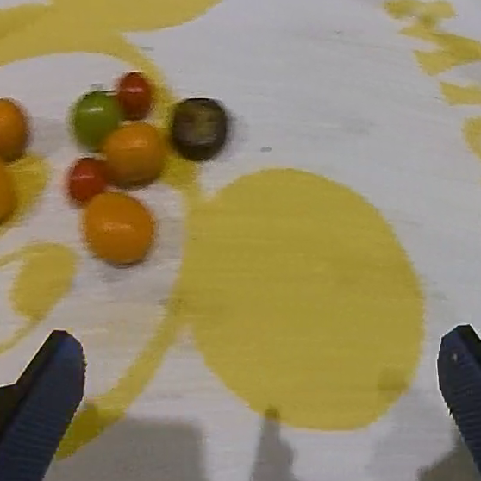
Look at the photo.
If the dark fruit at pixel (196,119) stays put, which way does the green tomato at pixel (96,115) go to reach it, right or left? Right.
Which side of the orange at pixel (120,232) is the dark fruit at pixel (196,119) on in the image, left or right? Right.
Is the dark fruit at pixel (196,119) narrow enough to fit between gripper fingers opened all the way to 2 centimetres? No.
